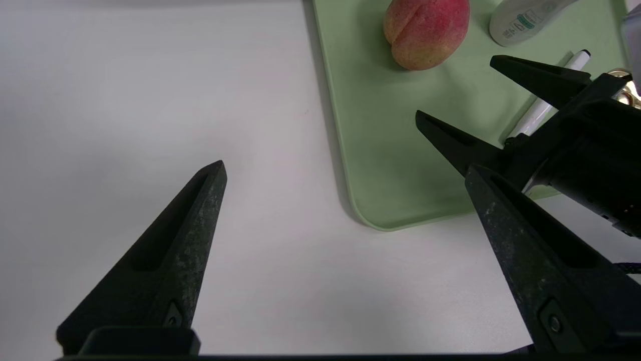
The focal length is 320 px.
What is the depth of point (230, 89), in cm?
27.8
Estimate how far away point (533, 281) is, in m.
0.085
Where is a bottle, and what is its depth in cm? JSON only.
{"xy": [522, 16], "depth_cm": 30.3}
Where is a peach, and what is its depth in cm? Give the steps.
Pixel: (426, 23)
Endpoints: (385, 35), (465, 35)
Apparent size = 465 - 385 = 80 px
Actual size ≈ 6.6 cm
Distance from the camera = focal length × actual size / apparent size = 320 × 6.6 / 80 = 26.4 cm
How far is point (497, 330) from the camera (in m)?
0.311
